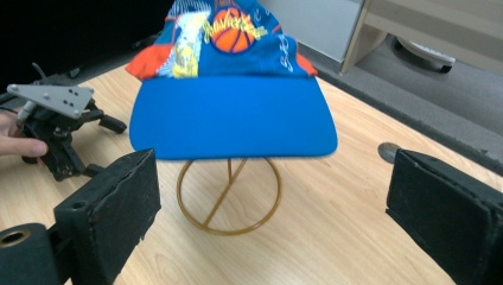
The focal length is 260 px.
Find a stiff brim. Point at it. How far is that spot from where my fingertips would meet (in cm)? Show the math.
Where the fingertips would meet: pixel (271, 157), depth ≈ 11.2 cm
Stiff brim: pixel (222, 116), depth ≈ 16.4 cm
Ahead = object depth − fingertip depth = 16.4 − 11.2 = 5.2 cm
Right of the fingertips ≈ -2.7 cm
Down from the fingertips ≈ -2.3 cm
Total distance = √(ahead² + right² + down²) = √(5.2² + (-2.7)² + (-2.3)²) = 6.3 cm
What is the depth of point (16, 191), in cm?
37.9
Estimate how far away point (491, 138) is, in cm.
128.5
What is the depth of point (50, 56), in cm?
131.2
